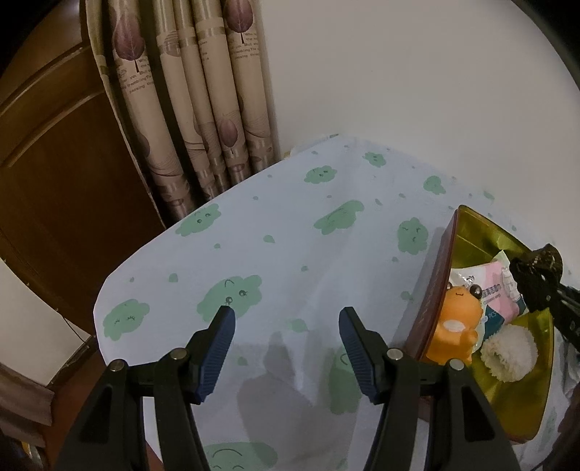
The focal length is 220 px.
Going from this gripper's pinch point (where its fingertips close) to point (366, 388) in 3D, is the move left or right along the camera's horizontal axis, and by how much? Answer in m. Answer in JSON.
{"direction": "right", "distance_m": 0.030}

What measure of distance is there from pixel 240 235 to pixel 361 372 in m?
0.208

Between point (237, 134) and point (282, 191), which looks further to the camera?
point (237, 134)

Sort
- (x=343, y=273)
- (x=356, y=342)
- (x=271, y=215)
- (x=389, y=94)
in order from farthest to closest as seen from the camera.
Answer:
(x=389, y=94) → (x=271, y=215) → (x=343, y=273) → (x=356, y=342)

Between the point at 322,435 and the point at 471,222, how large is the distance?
0.290m

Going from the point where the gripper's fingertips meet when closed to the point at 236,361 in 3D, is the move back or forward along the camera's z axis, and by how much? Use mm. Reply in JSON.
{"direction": "forward", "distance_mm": 28}

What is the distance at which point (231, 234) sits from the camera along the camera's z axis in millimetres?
257

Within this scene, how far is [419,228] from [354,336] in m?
0.232

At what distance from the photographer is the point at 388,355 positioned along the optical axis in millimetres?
71

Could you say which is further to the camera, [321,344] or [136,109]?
[136,109]

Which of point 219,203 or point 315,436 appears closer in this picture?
point 315,436

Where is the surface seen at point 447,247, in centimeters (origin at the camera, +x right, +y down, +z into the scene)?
(16.4, -0.3, 18.4)

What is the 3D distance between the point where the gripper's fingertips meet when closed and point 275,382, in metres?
0.067

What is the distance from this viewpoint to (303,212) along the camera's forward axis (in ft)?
0.917

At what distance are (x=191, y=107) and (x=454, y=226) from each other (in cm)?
59.0

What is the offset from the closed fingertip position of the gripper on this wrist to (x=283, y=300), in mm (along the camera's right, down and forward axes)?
(-2, 11, 66)

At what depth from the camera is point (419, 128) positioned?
1.138 ft

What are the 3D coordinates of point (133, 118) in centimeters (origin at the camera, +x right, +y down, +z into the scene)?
(-35.4, -30.4, 35.9)

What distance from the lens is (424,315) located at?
0.156 metres

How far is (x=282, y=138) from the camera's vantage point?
64.3 cm

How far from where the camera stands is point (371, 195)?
298mm

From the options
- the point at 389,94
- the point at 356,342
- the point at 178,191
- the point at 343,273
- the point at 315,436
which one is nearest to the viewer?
the point at 356,342

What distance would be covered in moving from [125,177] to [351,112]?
0.552 meters

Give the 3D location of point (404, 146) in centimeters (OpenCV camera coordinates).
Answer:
(25.6, -22.3, 39.8)

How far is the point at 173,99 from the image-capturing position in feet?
1.296

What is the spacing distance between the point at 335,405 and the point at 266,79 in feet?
2.389

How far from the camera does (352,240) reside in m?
0.244
